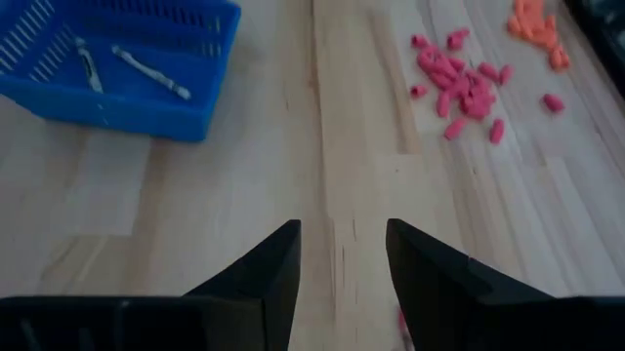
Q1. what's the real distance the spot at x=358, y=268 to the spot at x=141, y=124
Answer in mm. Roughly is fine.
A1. Approximately 188 millimetres

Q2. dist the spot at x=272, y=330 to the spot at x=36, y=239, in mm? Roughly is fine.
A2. Approximately 218 millimetres

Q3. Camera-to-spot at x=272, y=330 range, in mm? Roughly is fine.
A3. Approximately 67 millimetres

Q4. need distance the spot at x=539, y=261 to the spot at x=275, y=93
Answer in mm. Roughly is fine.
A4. Approximately 271 millimetres

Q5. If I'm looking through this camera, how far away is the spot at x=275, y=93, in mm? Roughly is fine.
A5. Approximately 292 millimetres

